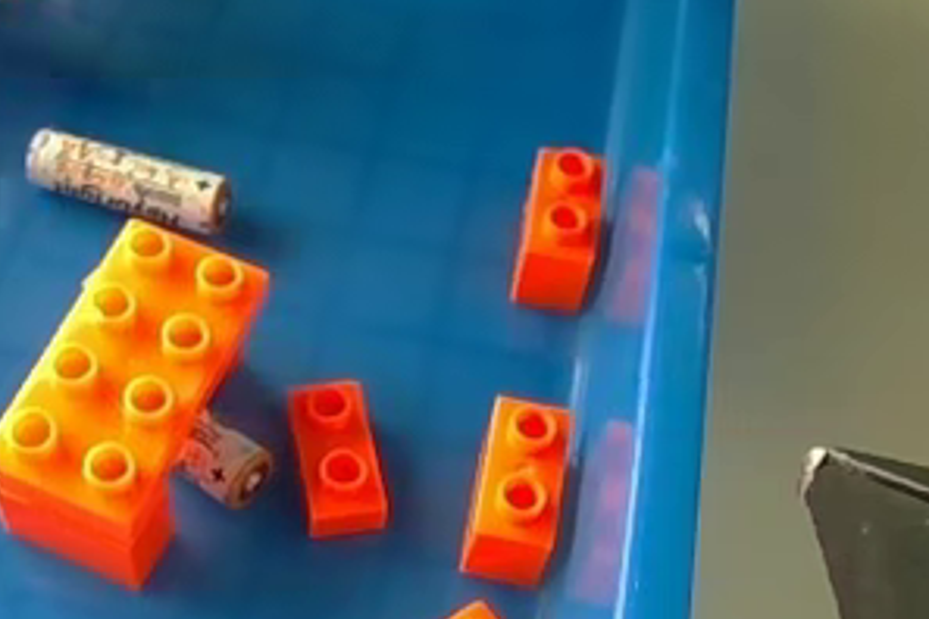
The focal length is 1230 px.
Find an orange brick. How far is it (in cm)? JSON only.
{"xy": [520, 489], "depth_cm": 22.0}
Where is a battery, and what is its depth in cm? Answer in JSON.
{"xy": [123, 179], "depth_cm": 26.5}
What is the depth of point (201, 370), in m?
0.221
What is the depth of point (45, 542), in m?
0.230
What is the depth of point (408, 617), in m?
0.227
